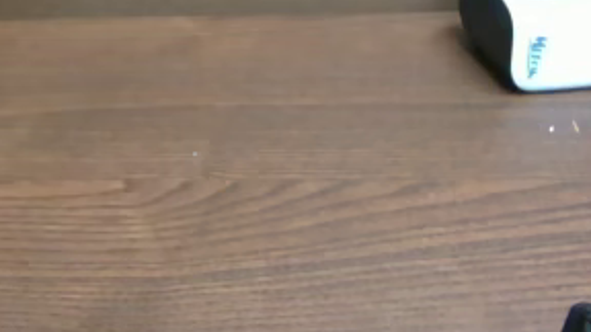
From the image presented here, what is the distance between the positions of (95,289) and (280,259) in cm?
9.6

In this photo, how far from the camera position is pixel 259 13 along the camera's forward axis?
24.44 inches

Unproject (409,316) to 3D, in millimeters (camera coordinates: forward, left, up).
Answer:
(328, -51, -69)

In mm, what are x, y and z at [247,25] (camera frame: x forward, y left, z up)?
(595, 44, 127)

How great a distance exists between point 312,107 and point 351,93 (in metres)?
0.036

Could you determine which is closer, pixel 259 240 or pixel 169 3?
pixel 259 240

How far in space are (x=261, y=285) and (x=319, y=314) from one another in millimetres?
32

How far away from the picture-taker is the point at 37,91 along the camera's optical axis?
1.603ft

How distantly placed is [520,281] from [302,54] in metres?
0.268

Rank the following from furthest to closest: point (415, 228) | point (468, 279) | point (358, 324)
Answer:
point (415, 228)
point (468, 279)
point (358, 324)

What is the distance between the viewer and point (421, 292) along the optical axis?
341 millimetres

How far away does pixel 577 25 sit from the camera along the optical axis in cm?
47.5

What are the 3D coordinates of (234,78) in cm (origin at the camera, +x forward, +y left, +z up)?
(51.0, 4.7, 6.7)

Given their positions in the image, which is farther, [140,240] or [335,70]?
[335,70]

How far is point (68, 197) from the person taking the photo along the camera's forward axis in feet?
1.273

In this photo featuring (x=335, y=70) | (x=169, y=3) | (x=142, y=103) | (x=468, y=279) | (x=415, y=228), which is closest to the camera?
(x=468, y=279)

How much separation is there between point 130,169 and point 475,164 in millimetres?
212

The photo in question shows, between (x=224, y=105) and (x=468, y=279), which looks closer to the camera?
(x=468, y=279)

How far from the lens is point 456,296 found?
0.340 meters

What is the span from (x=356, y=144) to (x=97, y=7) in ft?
1.054

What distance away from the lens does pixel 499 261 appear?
1.181ft

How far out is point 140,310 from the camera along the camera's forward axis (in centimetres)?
32.1

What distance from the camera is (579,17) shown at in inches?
18.64
